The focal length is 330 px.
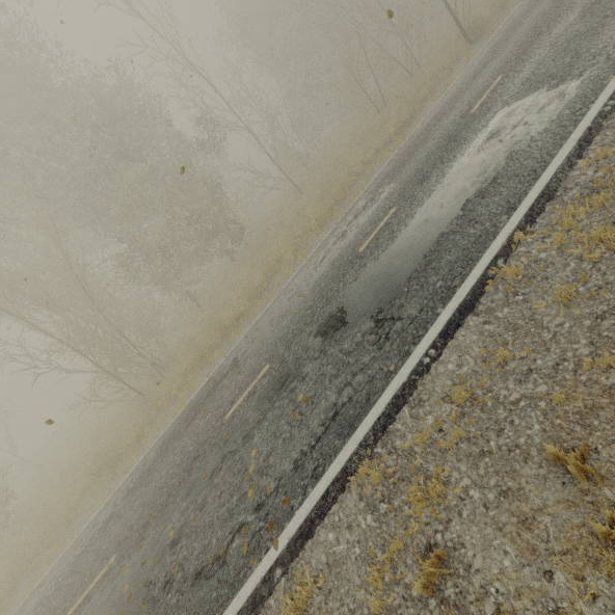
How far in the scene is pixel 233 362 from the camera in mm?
9824

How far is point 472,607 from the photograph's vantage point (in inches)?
102

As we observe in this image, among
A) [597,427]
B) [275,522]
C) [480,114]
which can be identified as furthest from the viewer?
[480,114]

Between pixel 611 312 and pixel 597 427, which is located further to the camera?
pixel 611 312

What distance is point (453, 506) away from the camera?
3148 mm

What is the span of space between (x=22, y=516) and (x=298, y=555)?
21786 mm

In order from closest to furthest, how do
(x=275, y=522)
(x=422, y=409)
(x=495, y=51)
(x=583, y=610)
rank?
(x=583, y=610)
(x=422, y=409)
(x=275, y=522)
(x=495, y=51)

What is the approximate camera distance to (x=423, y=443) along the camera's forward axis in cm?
376

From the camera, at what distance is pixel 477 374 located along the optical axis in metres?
3.88

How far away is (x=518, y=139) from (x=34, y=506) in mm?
23484

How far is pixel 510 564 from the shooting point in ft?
8.45

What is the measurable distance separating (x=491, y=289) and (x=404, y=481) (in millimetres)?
2755

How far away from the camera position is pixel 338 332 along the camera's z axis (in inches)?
250

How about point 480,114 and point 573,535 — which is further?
point 480,114

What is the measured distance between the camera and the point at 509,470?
300 centimetres

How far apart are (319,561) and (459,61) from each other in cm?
1868

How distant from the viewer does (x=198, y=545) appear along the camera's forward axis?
5.25 m

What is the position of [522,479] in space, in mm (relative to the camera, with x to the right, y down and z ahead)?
(1885, 1506, 2879)

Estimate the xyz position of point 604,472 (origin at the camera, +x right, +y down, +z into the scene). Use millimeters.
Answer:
(2290, 1268, 2517)

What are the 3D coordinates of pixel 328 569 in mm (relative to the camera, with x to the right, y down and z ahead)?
(238, 2878, 3657)

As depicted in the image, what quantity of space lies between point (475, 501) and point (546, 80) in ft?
27.6

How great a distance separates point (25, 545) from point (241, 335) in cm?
1303

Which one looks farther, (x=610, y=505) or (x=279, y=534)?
(x=279, y=534)
